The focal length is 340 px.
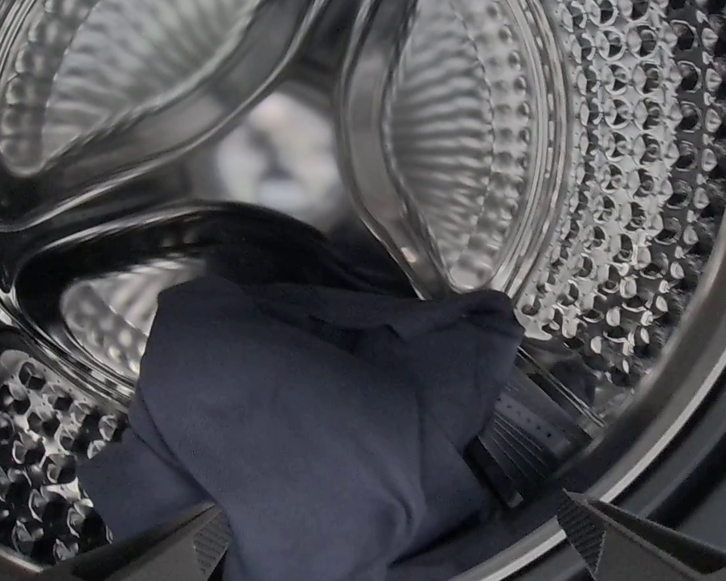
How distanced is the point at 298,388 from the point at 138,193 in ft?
0.579

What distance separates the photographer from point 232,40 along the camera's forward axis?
178 millimetres

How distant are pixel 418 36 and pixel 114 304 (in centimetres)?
30.3

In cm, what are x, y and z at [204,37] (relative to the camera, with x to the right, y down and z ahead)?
(-9.9, -15.7, 17.5)

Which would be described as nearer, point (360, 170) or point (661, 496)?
point (661, 496)

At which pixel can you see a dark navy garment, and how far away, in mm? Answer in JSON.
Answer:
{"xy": [326, 443], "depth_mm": 124}

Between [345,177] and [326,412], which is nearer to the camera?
[326,412]

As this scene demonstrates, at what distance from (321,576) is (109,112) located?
0.908 ft

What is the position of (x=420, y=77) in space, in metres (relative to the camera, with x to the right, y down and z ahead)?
(0.040, -0.159, 0.229)

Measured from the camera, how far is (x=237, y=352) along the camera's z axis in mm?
133

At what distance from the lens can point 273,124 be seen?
0.676 ft

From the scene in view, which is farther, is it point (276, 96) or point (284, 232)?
point (284, 232)

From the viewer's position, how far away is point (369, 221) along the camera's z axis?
0.250 m

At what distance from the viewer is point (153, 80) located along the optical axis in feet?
0.584

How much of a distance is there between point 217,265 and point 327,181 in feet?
0.318

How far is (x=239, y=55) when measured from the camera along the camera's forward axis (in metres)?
0.183

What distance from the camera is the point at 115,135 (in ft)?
0.604

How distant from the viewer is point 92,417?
226 mm
